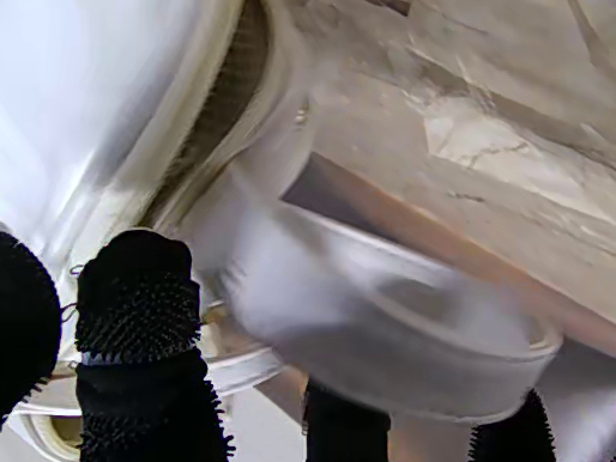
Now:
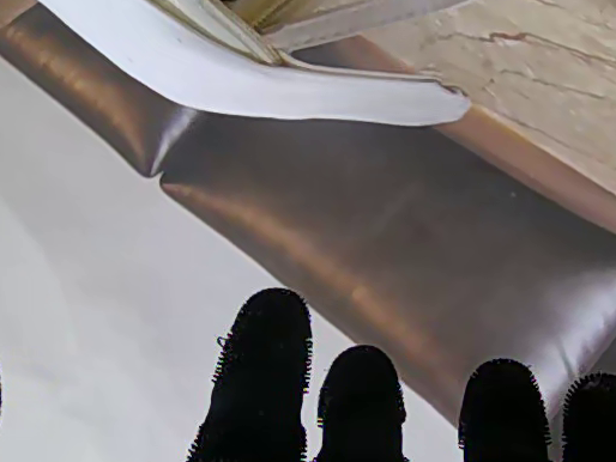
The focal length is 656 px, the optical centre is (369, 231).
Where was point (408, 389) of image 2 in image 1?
out of view
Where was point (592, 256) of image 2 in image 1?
[584, 378]
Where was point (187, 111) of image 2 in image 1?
hidden
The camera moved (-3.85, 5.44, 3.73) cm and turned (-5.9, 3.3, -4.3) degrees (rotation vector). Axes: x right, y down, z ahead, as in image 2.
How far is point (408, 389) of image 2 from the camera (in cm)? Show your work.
In image 1: out of view, so can't triangulate
Depth by eye ≈ 49.2 cm
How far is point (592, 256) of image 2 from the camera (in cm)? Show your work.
In image 1: (584, 378)
Lens distortion: small
Without the rotation = (584, 378) rotated by (5.9, -3.3, 4.3) degrees = (531, 320)
Parallax in y = 320 - 256 = 64 px
Pixels from centre = 320 - 231 = 89 px
Depth = (focal length * move down - pixels from centre * move ahead) / parallax = (656 * 5.44 - 89 * 3.73) / 64 = (3568.64 - 331.97) / 64 = 3236.67 / 64 = 50.6 cm
